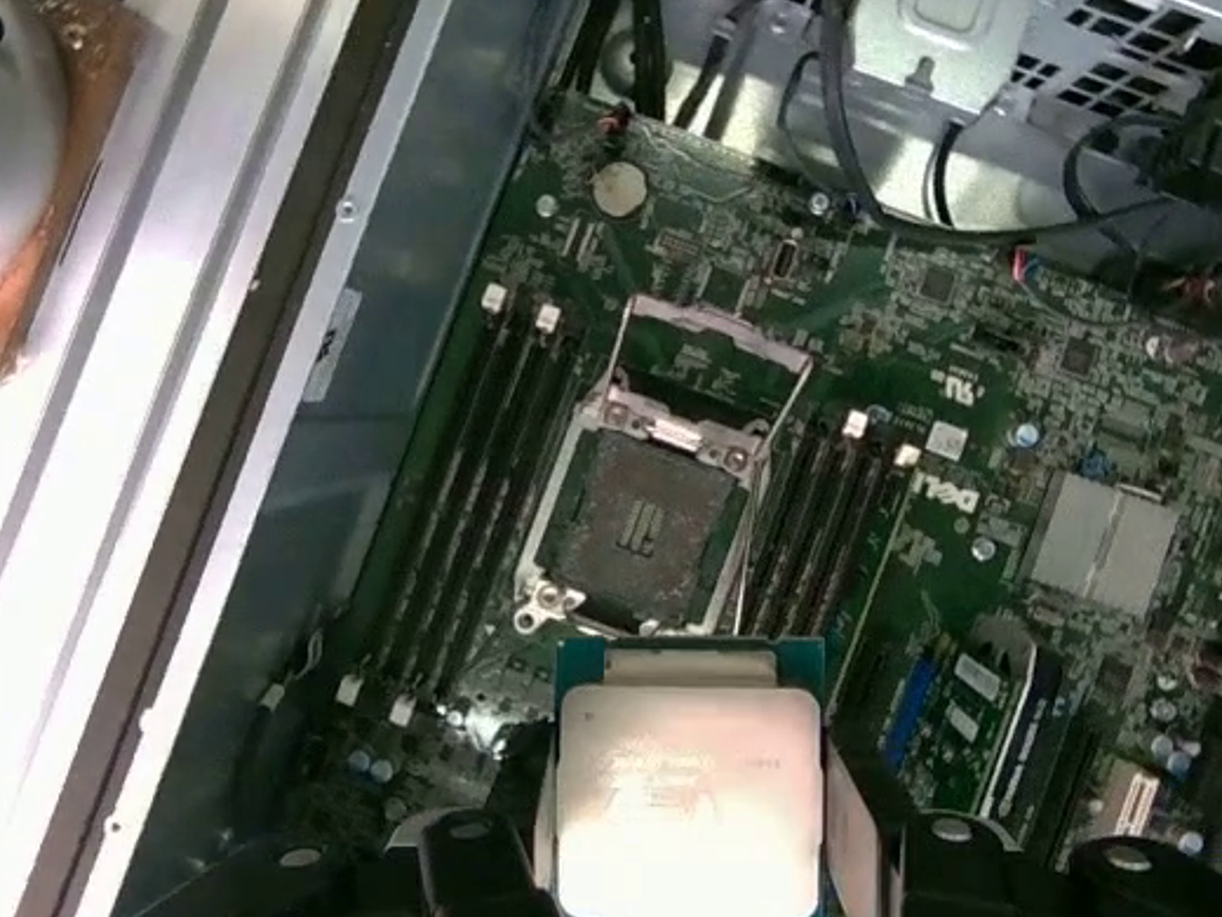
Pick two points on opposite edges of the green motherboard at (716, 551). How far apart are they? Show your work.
Actual span ≈ 30.9 cm
Endpoints: (407, 452), (1205, 708)
Span in pixels = √((1205 − 407)² + (708 − 452)²) = 838 px
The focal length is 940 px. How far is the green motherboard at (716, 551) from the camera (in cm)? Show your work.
Distance from the camera = focal length × actual span ÷ span in pixels = 940 × 30.9 ÷ 838 = 34.7 cm
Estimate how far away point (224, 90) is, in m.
0.37
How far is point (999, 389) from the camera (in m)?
0.34
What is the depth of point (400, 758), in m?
0.34
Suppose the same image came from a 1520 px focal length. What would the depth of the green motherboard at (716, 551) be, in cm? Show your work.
Distance from the camera = focal length × actual span ÷ span in pixels = 1520 × 30.9 ÷ 838 = 56.0 cm
